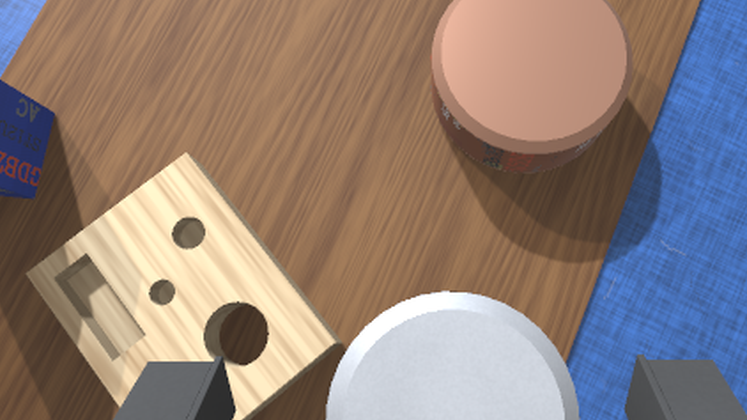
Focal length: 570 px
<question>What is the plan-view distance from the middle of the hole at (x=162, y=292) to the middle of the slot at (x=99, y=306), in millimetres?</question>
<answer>26</answer>
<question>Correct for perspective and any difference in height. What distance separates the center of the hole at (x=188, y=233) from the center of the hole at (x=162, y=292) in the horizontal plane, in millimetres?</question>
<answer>27</answer>
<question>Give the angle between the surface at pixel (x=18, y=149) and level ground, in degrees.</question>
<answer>90</answer>
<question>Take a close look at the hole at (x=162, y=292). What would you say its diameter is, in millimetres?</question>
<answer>11</answer>
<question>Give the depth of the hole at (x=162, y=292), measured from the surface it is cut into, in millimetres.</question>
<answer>9</answer>
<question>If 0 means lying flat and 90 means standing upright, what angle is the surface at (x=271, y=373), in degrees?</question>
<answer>0</answer>
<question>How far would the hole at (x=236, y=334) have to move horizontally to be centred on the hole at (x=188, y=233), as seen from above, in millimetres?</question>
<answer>48</answer>
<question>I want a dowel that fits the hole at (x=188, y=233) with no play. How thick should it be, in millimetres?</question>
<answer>14</answer>
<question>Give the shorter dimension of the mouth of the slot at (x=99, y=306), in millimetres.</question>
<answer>17</answer>
